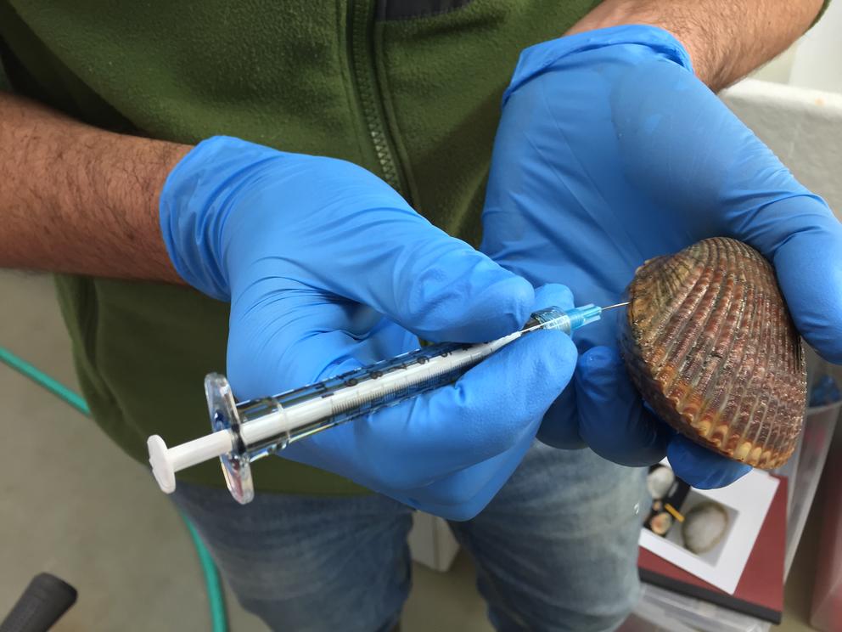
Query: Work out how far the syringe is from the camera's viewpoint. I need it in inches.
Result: Around 9.4 inches.
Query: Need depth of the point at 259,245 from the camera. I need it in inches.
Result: Around 10.9 inches.
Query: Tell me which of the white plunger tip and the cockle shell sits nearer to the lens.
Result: The white plunger tip.
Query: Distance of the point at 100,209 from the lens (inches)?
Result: Around 12.2 inches.
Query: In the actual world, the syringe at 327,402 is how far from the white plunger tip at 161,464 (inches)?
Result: Around 1.8 inches.
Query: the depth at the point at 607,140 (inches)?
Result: Around 12.6 inches.
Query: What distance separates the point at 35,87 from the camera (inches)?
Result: Around 13.6 inches.
